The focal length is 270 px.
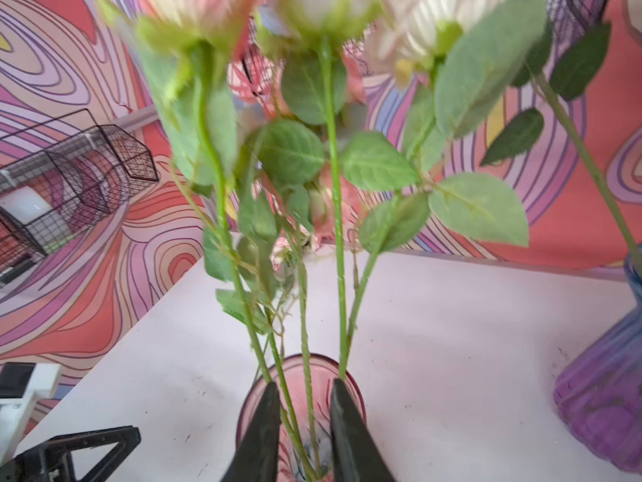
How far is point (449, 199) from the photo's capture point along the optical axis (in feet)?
0.531

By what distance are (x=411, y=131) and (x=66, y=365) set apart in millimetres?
810

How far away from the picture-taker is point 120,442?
0.263m

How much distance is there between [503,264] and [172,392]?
0.666 metres

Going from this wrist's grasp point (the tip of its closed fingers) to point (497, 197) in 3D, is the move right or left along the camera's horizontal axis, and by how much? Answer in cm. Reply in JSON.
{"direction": "right", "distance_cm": 10.3}

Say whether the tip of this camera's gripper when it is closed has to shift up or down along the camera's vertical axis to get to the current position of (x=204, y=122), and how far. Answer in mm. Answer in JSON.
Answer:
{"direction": "up", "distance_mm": 104}

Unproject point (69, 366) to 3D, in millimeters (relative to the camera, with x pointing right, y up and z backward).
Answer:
(-573, -266, -566)

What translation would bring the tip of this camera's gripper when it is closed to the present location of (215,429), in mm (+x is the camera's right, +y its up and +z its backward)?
(-159, -228, -318)

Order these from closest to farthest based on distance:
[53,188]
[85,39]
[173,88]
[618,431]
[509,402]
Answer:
[173,88] < [618,431] < [509,402] < [53,188] < [85,39]

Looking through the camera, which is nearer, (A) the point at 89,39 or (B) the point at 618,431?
(B) the point at 618,431

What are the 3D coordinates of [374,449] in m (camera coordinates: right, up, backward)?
(0.012, -0.046, -0.065)

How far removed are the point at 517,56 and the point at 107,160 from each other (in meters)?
0.740

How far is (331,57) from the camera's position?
0.501ft

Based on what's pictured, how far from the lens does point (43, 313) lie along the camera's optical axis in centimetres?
52.2

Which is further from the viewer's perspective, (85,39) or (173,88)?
(85,39)

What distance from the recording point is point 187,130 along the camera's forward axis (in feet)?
0.414

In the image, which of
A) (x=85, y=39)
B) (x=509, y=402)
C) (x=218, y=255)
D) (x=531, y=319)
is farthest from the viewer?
(x=85, y=39)

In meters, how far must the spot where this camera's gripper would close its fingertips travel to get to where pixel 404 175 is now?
0.115

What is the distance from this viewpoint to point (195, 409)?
1.447 ft

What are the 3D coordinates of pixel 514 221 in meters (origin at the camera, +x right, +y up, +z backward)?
(0.103, 0.010, -0.154)

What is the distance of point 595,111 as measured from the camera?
0.404 meters

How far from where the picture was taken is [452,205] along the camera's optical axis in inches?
6.39

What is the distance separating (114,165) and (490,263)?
2.778ft

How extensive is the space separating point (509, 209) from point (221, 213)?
155 millimetres

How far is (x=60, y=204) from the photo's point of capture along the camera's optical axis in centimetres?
51.6

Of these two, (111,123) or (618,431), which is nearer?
(618,431)

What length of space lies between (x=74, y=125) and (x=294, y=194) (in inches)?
25.33
